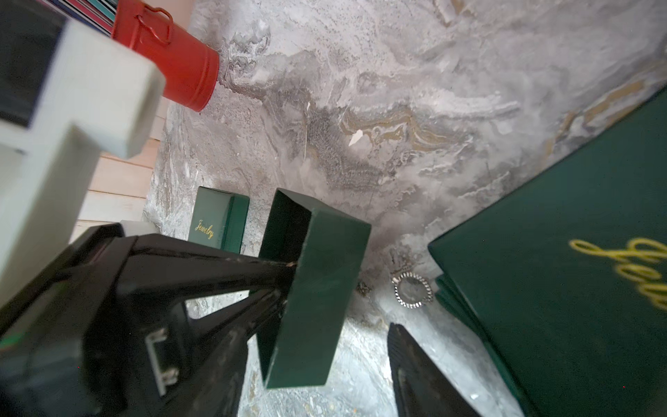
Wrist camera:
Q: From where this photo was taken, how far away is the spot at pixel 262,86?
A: 25.6 centimeters
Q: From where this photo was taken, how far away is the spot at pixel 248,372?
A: 21.0 centimeters
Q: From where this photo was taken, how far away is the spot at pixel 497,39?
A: 12.0 centimeters
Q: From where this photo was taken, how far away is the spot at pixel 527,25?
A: 11.2 centimeters
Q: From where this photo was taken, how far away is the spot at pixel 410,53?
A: 15.0 centimeters
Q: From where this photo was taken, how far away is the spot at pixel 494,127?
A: 11.6 centimeters
